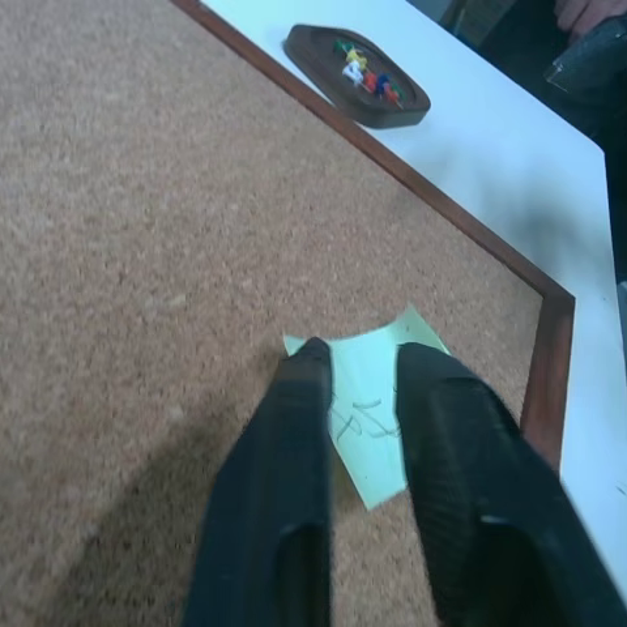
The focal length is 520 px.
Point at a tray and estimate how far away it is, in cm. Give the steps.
Pixel: (319, 67)
Opposite edges: (301, 24), (408, 125)
Span in the image = sqrt((408 - 301)^2 + (125 - 24)^2) = 147 px
Actual span ≈ 9.7 cm
Distance from the camera = focal length * actual span / span in the image = 520 * 9.7 / 147 = 34.3 cm
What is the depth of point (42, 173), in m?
0.154
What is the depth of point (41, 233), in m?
0.141
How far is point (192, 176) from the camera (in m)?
0.187
